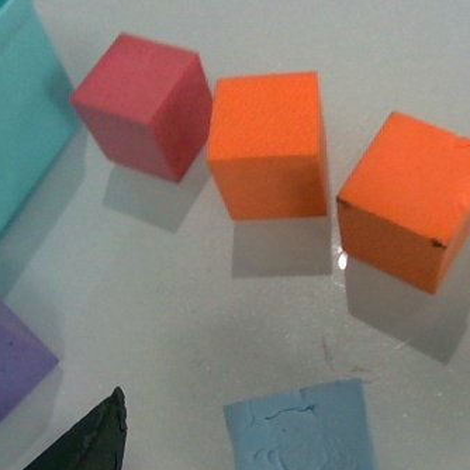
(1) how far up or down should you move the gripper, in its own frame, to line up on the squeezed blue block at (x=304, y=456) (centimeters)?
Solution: 10.7 centimeters down
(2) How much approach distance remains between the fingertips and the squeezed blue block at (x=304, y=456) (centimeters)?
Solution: 8.4 centimeters
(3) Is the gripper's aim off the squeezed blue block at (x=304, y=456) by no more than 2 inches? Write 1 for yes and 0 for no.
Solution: 0
